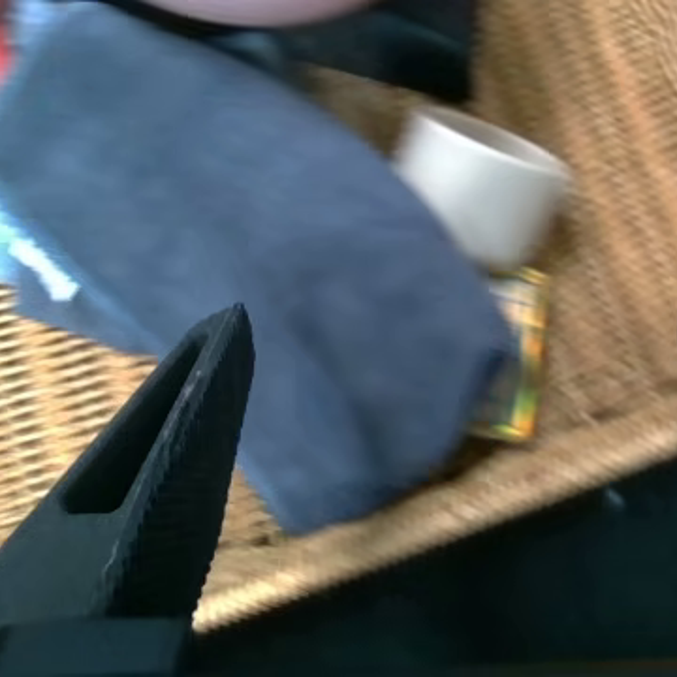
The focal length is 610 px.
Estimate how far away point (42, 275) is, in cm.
20.6
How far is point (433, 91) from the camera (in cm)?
24.1
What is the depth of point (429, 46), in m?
0.22
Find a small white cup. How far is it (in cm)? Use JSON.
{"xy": [486, 177], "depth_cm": 19.6}
